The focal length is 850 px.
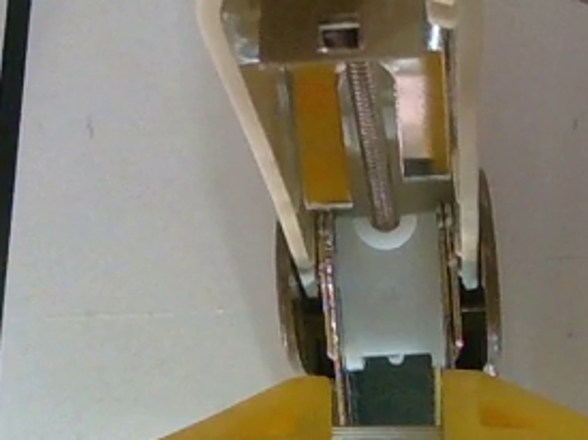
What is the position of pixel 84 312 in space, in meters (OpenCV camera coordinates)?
(-0.032, 0.014, 0.136)

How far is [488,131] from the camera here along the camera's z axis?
4.87 inches

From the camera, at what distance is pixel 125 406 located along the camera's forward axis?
13.6cm

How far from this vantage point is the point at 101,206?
134mm

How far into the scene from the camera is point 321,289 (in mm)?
103

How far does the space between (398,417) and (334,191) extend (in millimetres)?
33

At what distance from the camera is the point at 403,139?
3.37 inches

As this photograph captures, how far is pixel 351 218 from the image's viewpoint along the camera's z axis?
99 millimetres

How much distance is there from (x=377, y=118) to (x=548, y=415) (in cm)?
3.2

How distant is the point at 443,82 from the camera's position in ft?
0.254

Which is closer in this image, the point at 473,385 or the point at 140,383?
the point at 473,385

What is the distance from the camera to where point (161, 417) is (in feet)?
0.445

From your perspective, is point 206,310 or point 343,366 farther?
point 206,310

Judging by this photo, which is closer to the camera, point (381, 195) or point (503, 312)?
point (381, 195)

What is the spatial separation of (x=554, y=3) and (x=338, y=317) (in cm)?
5.7

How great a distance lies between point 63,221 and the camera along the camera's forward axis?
0.443 ft

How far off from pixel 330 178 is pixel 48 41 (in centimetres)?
6.4

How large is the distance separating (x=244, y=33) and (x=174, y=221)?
71mm

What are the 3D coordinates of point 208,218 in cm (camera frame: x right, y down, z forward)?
(-1.3, 0.0, 13.2)

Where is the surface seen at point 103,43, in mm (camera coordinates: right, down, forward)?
(-29, -27, 132)

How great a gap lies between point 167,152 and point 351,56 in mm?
71
